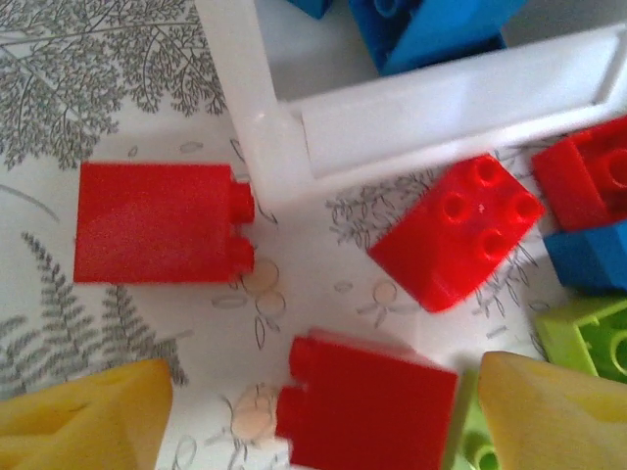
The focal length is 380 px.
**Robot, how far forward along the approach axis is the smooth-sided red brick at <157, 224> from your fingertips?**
1.9 centimeters.

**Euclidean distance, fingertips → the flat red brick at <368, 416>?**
1.7 centimeters.

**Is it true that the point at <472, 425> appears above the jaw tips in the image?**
No.

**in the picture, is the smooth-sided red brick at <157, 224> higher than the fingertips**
Yes.

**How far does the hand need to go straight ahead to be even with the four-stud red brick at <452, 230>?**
3.7 centimeters.

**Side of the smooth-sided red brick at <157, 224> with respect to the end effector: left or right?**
Left.

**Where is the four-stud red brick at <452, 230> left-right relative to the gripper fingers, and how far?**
Right by 4.0 centimeters.

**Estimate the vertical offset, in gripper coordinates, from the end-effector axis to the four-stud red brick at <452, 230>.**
Up by 2.2 centimeters.

